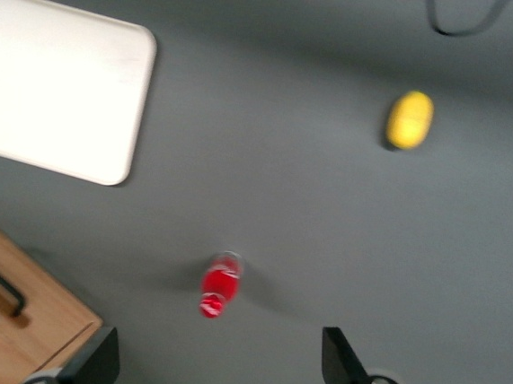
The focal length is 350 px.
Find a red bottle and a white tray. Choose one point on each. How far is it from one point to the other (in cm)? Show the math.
Red bottle: at (220, 282), depth ~ 49.4 cm
White tray: at (48, 78), depth ~ 59.1 cm
Offset across the image ~ 44.8 cm
Depth offset = 59.1 - 49.4 = 9.7 cm
Distance = sqrt(offset across the image**2 + depth offset**2) = sqrt(44.8**2 + 9.7**2) = 45.8 cm
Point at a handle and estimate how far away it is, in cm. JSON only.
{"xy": [21, 301], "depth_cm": 51.8}
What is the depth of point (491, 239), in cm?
59.2
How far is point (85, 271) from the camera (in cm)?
64.8
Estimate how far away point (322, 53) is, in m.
0.561
